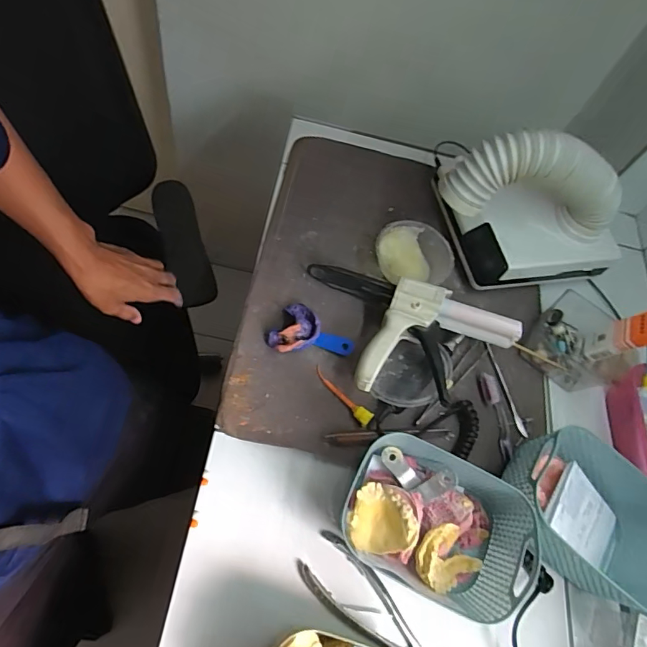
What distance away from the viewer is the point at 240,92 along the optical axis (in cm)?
91.0

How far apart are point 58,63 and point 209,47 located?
30.5cm

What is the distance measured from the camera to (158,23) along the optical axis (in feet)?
2.738

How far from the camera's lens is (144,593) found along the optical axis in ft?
3.445

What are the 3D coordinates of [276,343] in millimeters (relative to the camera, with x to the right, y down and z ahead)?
(-55, 23, 534)

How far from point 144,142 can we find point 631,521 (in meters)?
0.841

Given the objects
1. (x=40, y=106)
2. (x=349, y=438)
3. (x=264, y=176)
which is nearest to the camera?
(x=349, y=438)

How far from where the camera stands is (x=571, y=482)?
479mm

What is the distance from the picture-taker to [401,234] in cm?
60.7

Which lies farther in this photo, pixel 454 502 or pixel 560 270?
pixel 560 270

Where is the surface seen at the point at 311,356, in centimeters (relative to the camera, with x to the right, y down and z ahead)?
(-1.4, 4.0, 54.3)

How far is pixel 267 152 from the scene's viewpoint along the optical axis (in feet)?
3.327

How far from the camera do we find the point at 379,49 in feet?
2.829

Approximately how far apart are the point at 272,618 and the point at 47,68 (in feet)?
2.466

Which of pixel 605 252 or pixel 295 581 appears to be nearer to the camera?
pixel 295 581

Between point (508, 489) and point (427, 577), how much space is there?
111 millimetres

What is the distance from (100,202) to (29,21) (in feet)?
0.830

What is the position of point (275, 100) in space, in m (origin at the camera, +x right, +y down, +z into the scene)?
(-0.095, -0.445, 0.912)

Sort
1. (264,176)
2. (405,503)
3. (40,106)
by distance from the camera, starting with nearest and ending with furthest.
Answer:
(405,503), (40,106), (264,176)

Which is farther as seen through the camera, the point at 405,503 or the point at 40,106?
the point at 40,106

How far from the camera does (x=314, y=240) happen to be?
0.617 metres

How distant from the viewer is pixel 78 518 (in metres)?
0.490

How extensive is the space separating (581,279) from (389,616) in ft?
1.650
